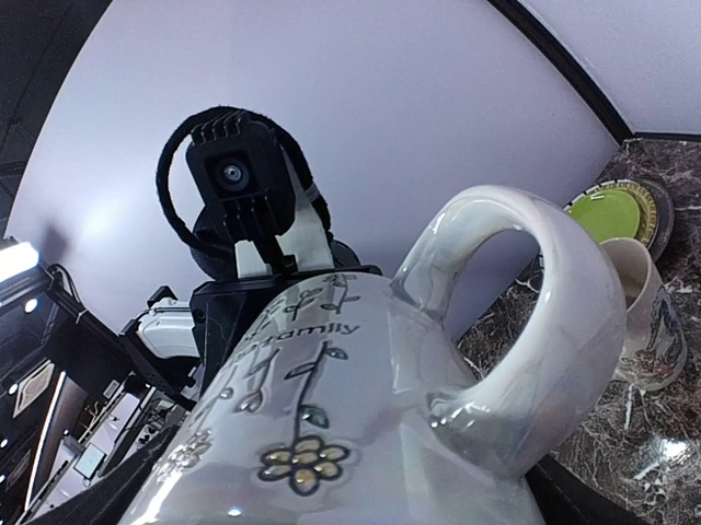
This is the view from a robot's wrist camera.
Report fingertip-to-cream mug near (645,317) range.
Estimated at 10.3 inches.
